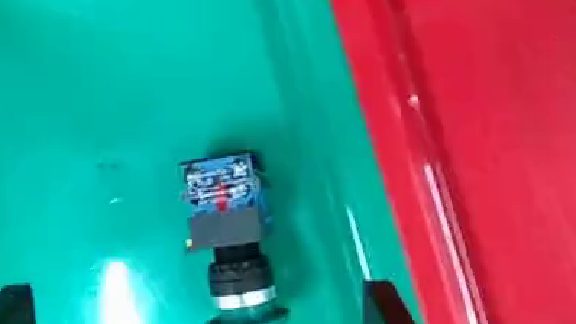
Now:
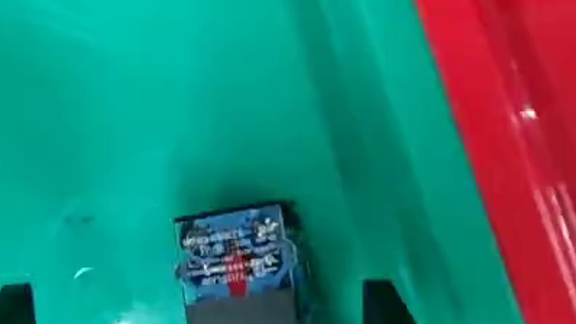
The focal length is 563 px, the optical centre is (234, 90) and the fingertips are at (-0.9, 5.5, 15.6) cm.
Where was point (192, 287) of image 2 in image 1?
[192, 206]
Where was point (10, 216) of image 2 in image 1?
[57, 162]
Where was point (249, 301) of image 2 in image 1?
[229, 214]
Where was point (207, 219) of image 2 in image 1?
[202, 163]
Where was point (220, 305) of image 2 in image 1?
[210, 217]
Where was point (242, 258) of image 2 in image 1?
[224, 187]
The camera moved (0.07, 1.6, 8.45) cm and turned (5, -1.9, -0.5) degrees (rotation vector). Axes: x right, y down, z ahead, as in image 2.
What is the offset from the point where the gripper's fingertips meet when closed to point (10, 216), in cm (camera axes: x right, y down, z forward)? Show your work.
Same point in image 1: (57, 162)
Lens distortion: small
Without the rotation = (57, 162) rotated by (-5, 1.9, 0.5) degrees = (74, 210)
Parallax in x = 74 - 10 = 64 px
Pixels from centre = 74 - 234 = -160 px
Depth = (focal length × move right - pixels from centre × move ahead) / parallax = (563 × 0.07 - (-160) × 8.45) / 64 = (39.41 - (-1352)) / 64 = 1391.41 / 64 = 21.7 cm
Right of the camera = (x - centre x) × depth / focal length = (10 - 234) × 21.7 / 563 = -8.6 cm
Down from the camera = (y - centre y) × depth / focal length = (216 - 90) × 21.7 / 563 = 4.9 cm
Offset = (right, down, depth) - fingertips = (-8.6, 4.9, 21.7) - (-0.9, 5.5, 15.6) = (-7.7, -0.6, 6.1) cm
Would the fingertips close on that exact spot? no
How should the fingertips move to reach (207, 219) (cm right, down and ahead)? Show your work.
Same point in image 1: (202, 163)
Lens distortion: small, but the parallax is too slight for a reliable depth
Depth ≈ 16.7 cm
Right of the camera = (x - centre x) × depth / focal length = (207 - 234) × 16.7 / 563 = -0.8 cm
Down from the camera = (y - centre y) × depth / focal length = (219 - 90) × 16.7 / 563 = 3.8 cm
Offset = (right, down, depth) - fingertips = (-0.8, 3.8, 16.7) - (-0.9, 5.5, 15.6) = (0.1, -1.7, 1.1) cm
Would the fingertips close on that exact spot? maybe
